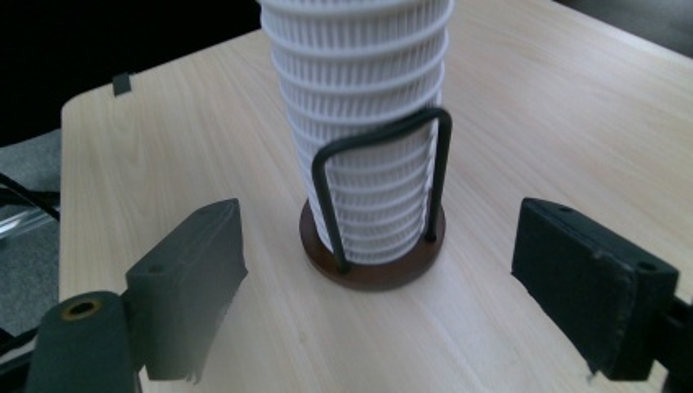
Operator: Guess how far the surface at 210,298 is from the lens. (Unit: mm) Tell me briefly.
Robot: Roughly 64 mm from the viewpoint.
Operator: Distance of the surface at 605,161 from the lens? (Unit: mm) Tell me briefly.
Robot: I'd say 286 mm.
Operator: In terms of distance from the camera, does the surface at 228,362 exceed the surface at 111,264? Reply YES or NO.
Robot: NO
